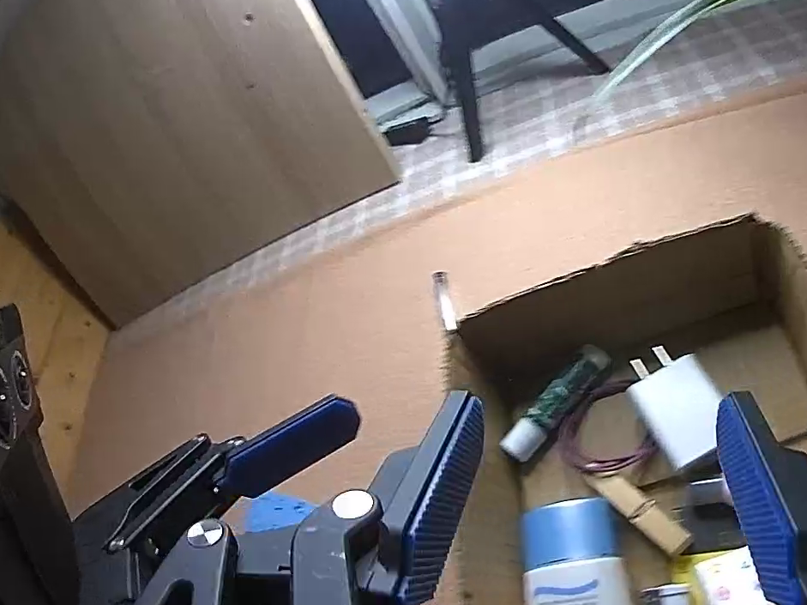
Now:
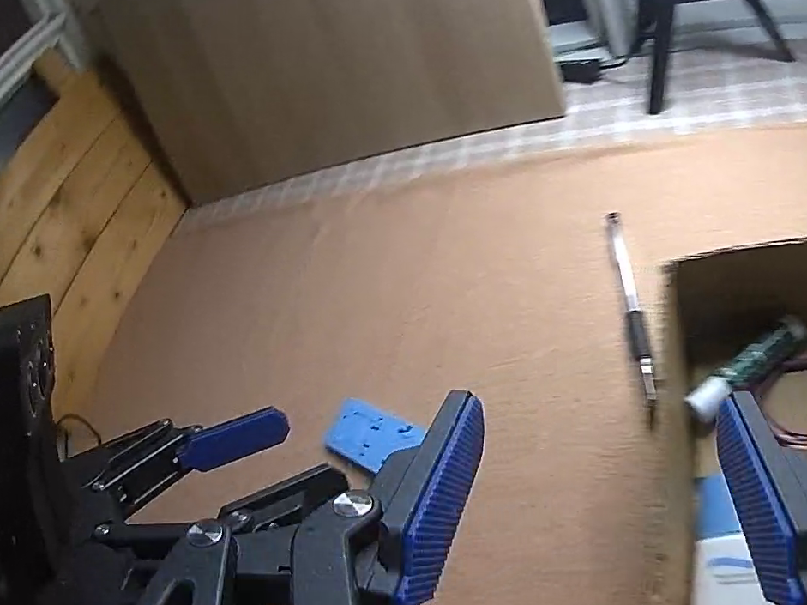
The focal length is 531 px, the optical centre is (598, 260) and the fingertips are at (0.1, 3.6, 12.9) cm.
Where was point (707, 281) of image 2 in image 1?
[502, 330]
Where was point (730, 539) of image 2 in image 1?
[553, 568]
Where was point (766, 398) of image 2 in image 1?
[578, 429]
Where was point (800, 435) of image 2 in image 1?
[608, 461]
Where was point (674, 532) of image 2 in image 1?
[484, 570]
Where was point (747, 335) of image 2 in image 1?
[553, 372]
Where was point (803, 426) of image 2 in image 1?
[615, 451]
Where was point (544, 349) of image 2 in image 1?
[396, 414]
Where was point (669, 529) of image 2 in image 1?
[473, 569]
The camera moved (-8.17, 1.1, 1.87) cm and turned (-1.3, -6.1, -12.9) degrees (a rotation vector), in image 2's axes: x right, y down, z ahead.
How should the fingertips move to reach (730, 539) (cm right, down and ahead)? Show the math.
Same point in image 1: (553, 568)
Lens distortion: too large to triangulate
Estimated depth ≈ 18.5 cm
Right of the camera ≈ 5.2 cm
Down from the camera ≈ 11.0 cm
From the fingertips = (right, down, depth) - fingertips = (5.2, 11.0, 18.5) - (0.1, 3.6, 12.9) = (5.1, 7.4, 5.6) cm
Would closing now pinch that exact spot? no
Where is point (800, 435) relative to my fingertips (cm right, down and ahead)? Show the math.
Same point in image 1: (608, 461)
Lens distortion: too large to triangulate
Estimated depth ≈ 22.7 cm
Right of the camera ≈ 9.5 cm
Down from the camera ≈ 8.2 cm
From the fingertips = (right, down, depth) - fingertips = (9.5, 8.2, 22.7) - (0.1, 3.6, 12.9) = (9.4, 4.6, 9.8) cm
Would closing now pinch that exact spot? no
